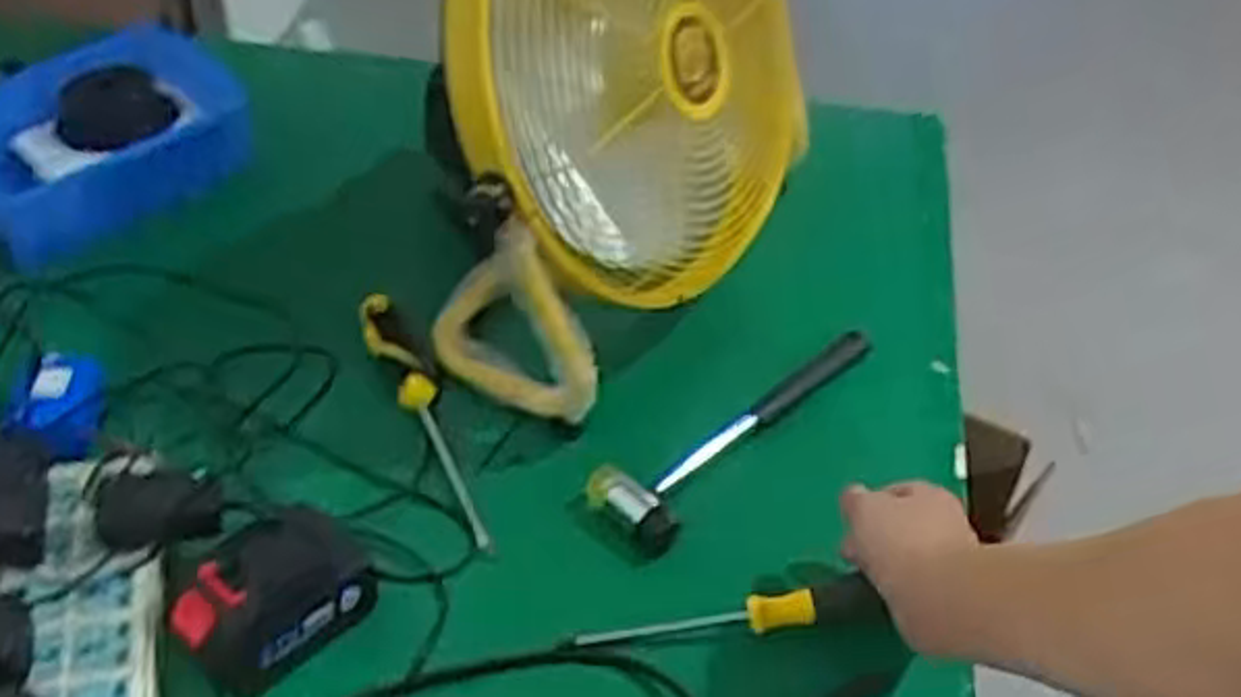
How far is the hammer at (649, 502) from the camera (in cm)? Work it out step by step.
Opposite edges: (636, 551), (858, 331)
Real size parallel to the image plane ≈ 22.6 cm
Size in the image = sqrt((858 - 636)^2 + (551 - 331)^2) = 313 px
Focal length ≈ 1270 px
Distance = focal length * real size / size in the image = 1270 * 22.6 / 313 = 91.7 cm
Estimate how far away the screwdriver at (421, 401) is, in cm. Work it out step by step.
Opposite edges: (360, 302), (490, 539)
Real size parallel to the image plane ≈ 19.7 cm
Size in the image = sqrt((490 - 360)^2 + (539 - 302)^2) = 270 px
Distance = focal length * real size / size in the image = 1270 * 19.7 / 270 = 92.7 cm
